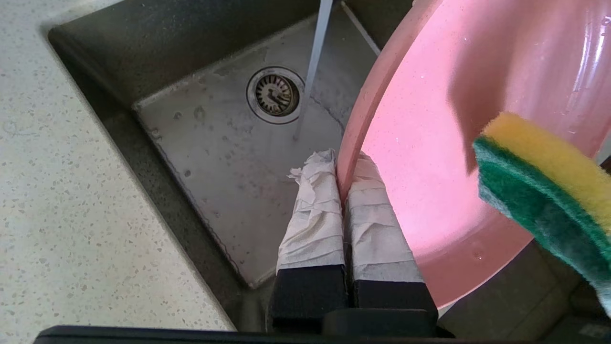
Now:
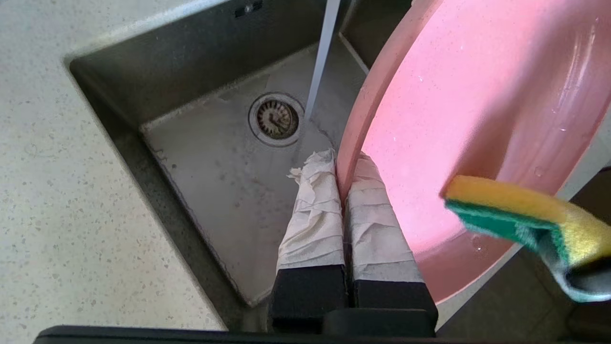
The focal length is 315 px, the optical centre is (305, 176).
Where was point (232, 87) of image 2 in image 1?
[229, 61]
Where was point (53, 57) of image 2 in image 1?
[28, 25]
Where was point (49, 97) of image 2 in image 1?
[27, 70]
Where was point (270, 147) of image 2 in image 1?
[270, 124]
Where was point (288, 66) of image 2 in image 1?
[287, 38]
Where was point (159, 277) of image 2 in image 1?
[153, 261]
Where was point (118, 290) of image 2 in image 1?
[110, 275]
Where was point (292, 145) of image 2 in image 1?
[293, 122]
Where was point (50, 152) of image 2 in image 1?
[31, 130]
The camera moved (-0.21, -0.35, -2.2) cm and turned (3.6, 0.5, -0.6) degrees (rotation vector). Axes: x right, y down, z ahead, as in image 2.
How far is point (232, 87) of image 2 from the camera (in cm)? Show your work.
Same point in image 1: (229, 61)
Lens distortion: small
With the camera's turn undone = (229, 61) rotated by (-3.6, -0.5, 0.6) degrees = (229, 82)
Shift in y = 82 - 87 = -5 px, too small to triangulate
Estimated depth: about 59.7 cm
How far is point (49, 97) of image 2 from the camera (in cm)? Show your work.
Same point in image 1: (27, 70)
Lens distortion: small
With the camera's turn undone = (27, 70) rotated by (-3.6, -0.5, 0.6) degrees = (28, 88)
Shift in x = 28 - 49 = -21 px
Pixels from centre = 28 - 305 = -277 px
Depth = (focal length * move right - pixels from centre * move ahead) / shift = (315 * (-0.21) - (-277) * (-2.2)) / (-21) = (-66.15 - 609.4) / (-21) = -675.55 / (-21) = 32.2 cm
